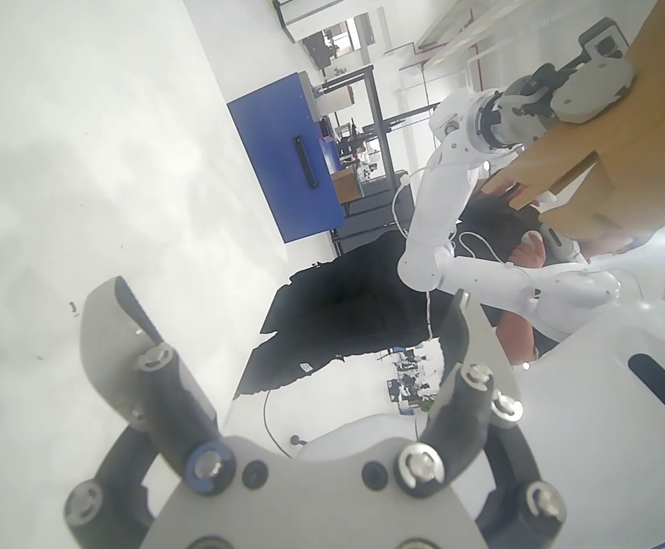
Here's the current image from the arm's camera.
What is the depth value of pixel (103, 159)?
About 256 millimetres.
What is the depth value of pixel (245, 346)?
About 428 millimetres.
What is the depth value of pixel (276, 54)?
About 4394 millimetres.
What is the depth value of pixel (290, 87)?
About 682 millimetres.
